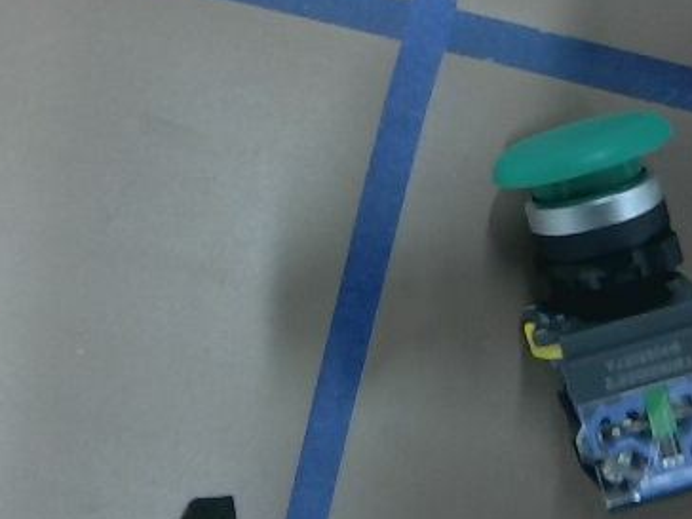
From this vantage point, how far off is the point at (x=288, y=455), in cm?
The camera is 22.0 centimeters from the point at (x=288, y=455).
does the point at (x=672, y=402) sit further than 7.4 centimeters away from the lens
Yes
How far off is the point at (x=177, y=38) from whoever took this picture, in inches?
Depth: 8.1 inches.
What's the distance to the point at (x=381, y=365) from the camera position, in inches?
I'd say 8.4 inches.
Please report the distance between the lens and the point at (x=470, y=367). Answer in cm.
It's 21.3 centimeters away.
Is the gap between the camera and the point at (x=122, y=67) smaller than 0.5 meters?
Yes
